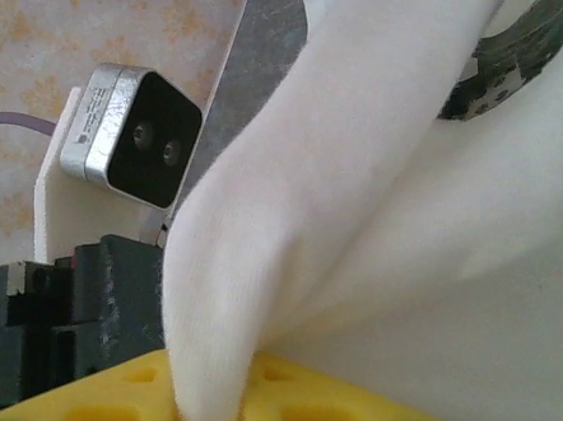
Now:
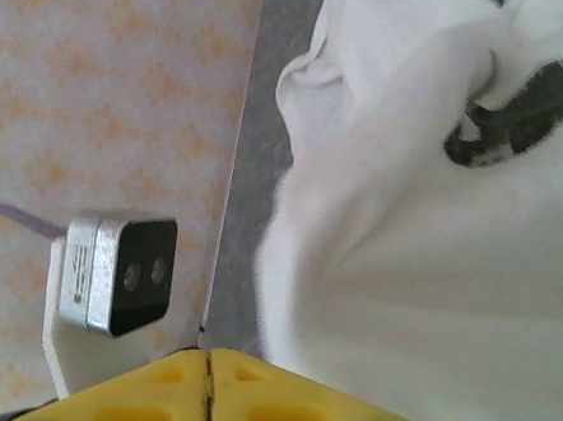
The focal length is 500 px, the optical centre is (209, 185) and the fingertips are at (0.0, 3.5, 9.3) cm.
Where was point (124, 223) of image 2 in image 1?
[146, 70]
